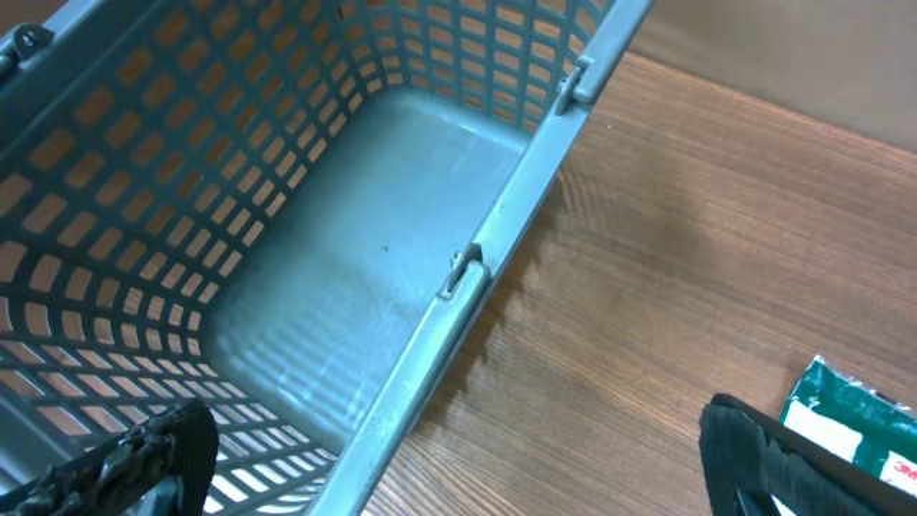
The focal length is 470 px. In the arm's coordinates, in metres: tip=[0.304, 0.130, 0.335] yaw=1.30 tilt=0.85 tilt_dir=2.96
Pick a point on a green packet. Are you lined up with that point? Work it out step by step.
Green packet: at (838, 410)
Spot straight below the gripper: (496, 445)
Offset right in the image ≈ 0.292 m
Offset up in the image ≈ 0.028 m
Image right, in the arm's axes = (cos(yaw), sin(yaw)) = (cos(1.30), sin(1.30)) = (0.267, 0.964)
Image up, in the arm's axes = (-sin(yaw), cos(yaw)) = (-0.964, 0.267)
Move = offset right * image right + offset up * image up = 0.292 * (0.267, 0.964) + 0.028 * (-0.964, 0.267) = (0.051, 0.289) m
Target = tip + move = (0.304, 0.130) + (0.051, 0.289) = (0.355, 0.419) m
Length of the move = sqrt(0.051^2 + 0.289^2) = 0.293 m
Lined up (within 0.02 m)? 0.293 >= 0.02, so no
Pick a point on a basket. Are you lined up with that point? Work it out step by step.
Basket: at (281, 158)
Spot straight below the gripper: (496, 445)
Offset right in the image ≈ -0.197 m
Offset up in the image ≈ 0.253 m
Image right, in the arm's axes = (cos(yaw), sin(yaw)) = (cos(1.30), sin(1.30)) = (0.267, 0.964)
Image up, in the arm's axes = (-sin(yaw), cos(yaw)) = (-0.964, 0.267)
Move = offset right * image right + offset up * image up = -0.197 * (0.267, 0.964) + 0.253 * (-0.964, 0.267) = (-0.296, -0.122) m
Target = tip + move = (0.304, 0.130) + (-0.296, -0.122) = (0.008, 0.008) m
Length of the move = sqrt((-0.296)^2 + (-0.122)^2) = 0.320 m
Lined up (within 0.02 m)? 0.320 >= 0.02, so no
